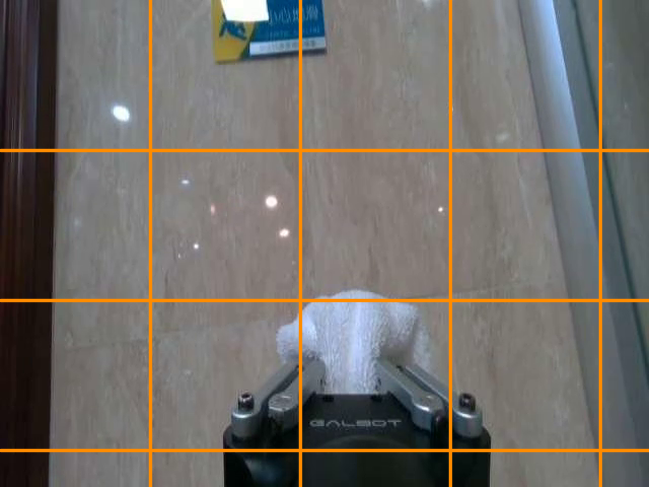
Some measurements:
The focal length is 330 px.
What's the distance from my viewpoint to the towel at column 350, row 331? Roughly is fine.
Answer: 180 mm
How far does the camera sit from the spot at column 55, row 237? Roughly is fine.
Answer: 313 mm
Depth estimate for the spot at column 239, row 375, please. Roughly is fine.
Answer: 302 mm
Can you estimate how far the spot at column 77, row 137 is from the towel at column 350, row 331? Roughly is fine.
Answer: 327 mm
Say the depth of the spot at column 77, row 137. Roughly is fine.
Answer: 328 mm
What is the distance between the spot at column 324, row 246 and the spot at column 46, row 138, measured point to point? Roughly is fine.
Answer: 280 mm
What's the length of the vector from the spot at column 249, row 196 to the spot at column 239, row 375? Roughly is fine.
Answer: 130 mm
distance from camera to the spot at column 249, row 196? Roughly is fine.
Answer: 328 mm
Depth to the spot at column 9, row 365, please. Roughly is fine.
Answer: 274 mm
